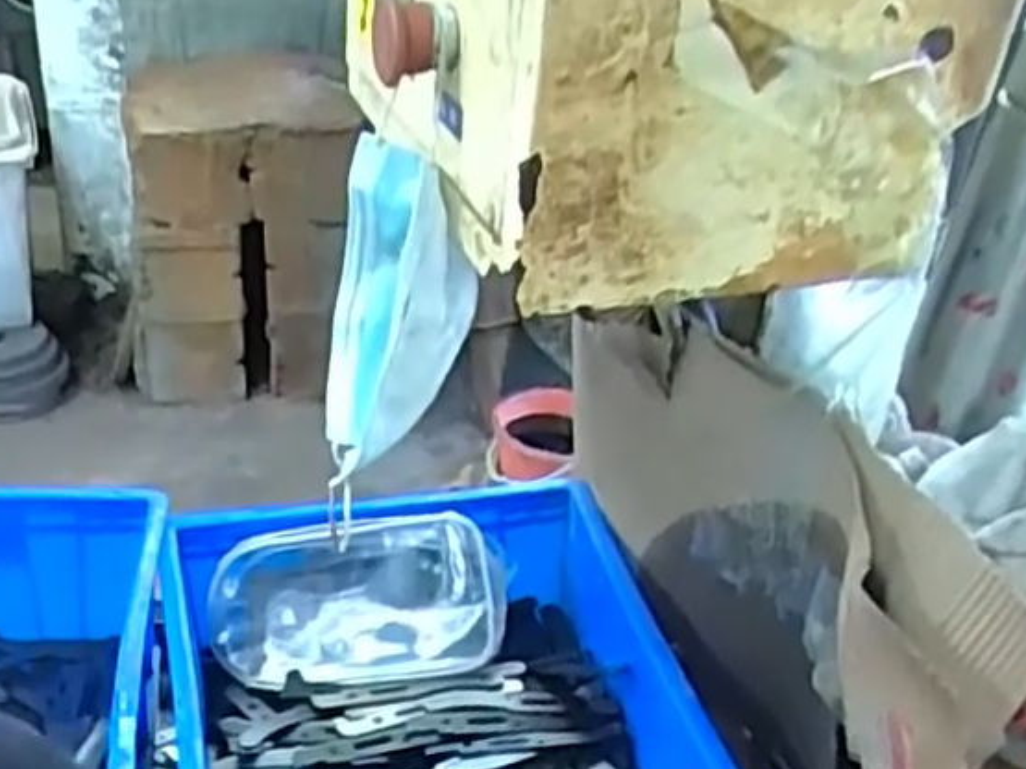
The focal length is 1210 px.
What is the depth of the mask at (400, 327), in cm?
60.0
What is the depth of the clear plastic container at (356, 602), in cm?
82.1
